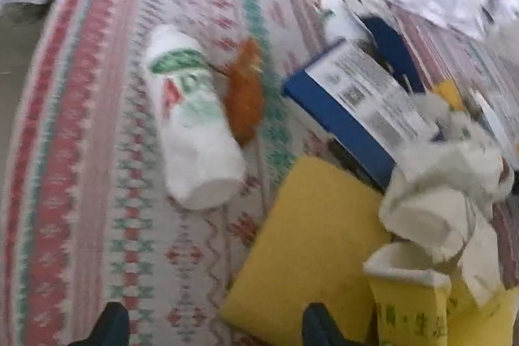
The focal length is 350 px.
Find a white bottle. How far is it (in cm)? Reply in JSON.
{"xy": [201, 154], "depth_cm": 14.5}
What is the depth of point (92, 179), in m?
0.169
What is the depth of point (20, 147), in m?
0.173
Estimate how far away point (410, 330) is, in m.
0.091
